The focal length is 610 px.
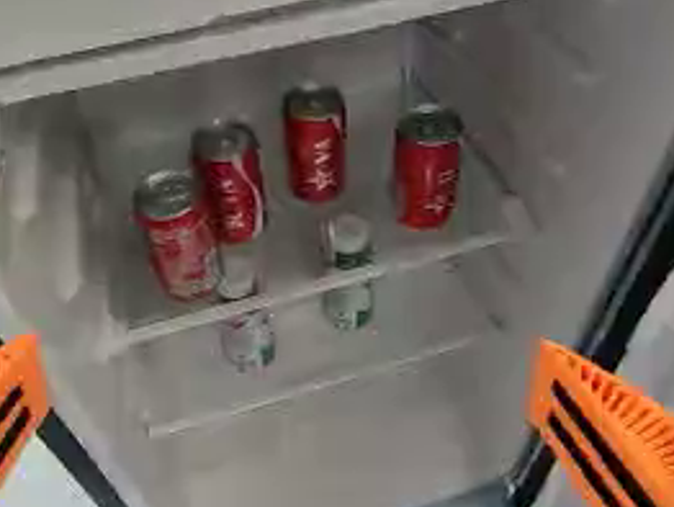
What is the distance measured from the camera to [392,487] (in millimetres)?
795

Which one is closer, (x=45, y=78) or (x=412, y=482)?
(x=45, y=78)

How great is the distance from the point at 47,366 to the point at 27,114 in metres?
0.181

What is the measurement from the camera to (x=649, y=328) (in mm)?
379

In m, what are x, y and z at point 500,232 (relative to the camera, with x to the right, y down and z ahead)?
(0.148, -0.020, 0.570)

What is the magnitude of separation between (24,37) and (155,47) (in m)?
0.068

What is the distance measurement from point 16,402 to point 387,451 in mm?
714

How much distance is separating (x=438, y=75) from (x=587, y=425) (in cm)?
56.6

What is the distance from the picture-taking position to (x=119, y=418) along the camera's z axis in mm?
503

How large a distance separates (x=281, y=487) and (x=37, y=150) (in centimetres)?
54.2

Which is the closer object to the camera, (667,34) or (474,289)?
(667,34)

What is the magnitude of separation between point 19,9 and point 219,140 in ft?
0.750

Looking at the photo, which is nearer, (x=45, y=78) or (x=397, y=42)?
(x=45, y=78)

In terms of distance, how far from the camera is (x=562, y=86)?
0.473 m

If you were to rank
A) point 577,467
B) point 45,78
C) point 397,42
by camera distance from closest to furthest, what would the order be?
point 577,467
point 45,78
point 397,42

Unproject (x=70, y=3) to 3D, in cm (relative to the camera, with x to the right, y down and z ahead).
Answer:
(-13.0, -12.2, 28.5)

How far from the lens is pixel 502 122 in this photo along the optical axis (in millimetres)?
572

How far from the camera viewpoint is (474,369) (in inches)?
31.54

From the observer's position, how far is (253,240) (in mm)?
609

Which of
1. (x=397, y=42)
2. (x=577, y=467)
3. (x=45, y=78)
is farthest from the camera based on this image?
(x=397, y=42)

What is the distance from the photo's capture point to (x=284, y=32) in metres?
0.352

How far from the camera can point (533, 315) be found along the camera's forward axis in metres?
0.622

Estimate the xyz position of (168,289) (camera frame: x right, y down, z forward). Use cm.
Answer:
(-14.2, 3.0, 51.2)
